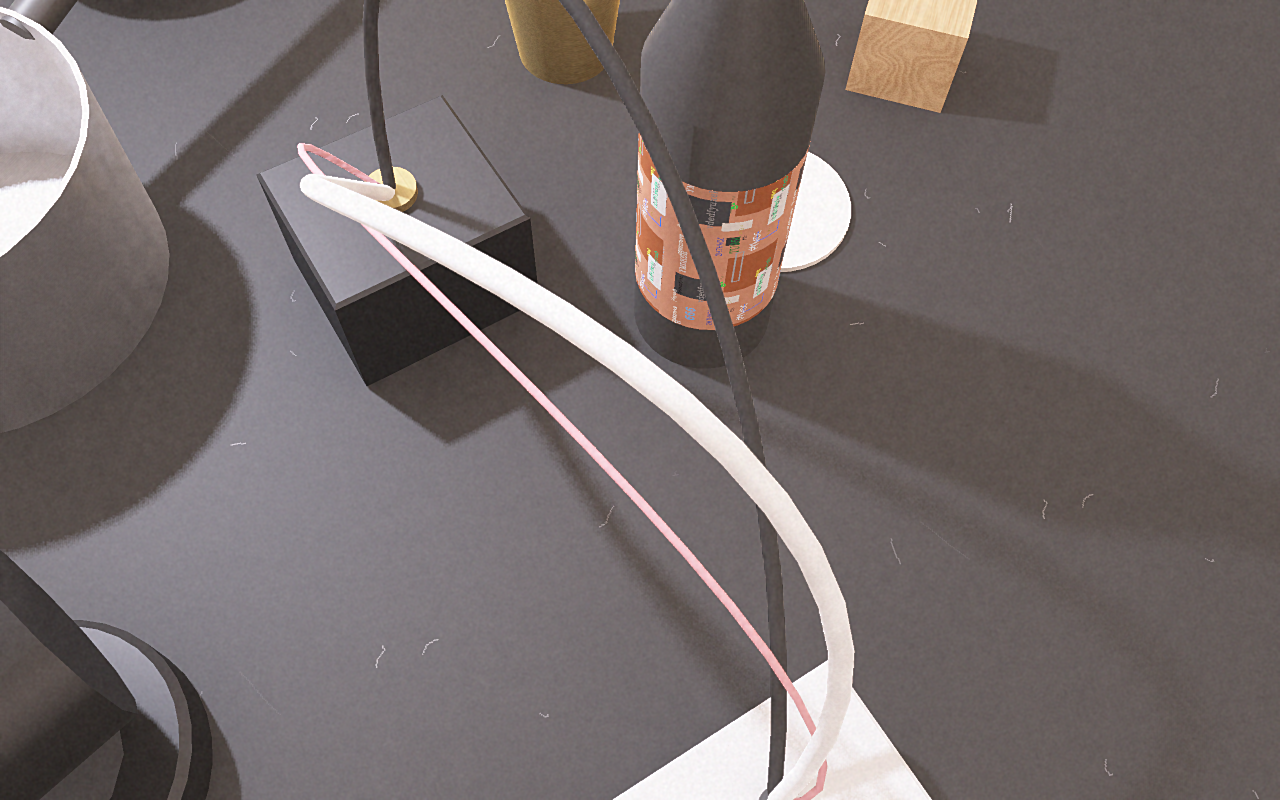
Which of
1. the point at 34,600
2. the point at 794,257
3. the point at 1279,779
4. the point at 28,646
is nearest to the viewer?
the point at 28,646

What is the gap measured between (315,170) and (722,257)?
0.599ft

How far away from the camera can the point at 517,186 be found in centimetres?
65.0

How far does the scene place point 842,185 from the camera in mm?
650

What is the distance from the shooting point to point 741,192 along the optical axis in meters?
0.462

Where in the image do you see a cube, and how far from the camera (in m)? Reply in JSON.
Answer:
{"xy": [910, 50], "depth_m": 0.650}

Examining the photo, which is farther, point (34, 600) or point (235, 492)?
point (235, 492)

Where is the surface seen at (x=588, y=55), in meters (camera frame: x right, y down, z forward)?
(-0.032, -0.212, 0.670)

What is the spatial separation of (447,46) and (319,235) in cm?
22.7

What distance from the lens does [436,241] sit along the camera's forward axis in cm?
28.9

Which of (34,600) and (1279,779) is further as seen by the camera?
(1279,779)

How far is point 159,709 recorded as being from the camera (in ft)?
1.534

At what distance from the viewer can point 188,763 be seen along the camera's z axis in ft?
1.511

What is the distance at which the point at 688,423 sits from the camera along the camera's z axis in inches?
10.69

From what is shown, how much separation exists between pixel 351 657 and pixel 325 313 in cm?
19.1

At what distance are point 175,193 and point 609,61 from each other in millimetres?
392

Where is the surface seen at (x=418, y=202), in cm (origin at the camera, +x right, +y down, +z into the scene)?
(-11.1, -9.9, 54.5)

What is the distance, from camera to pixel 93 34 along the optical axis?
2.304 feet
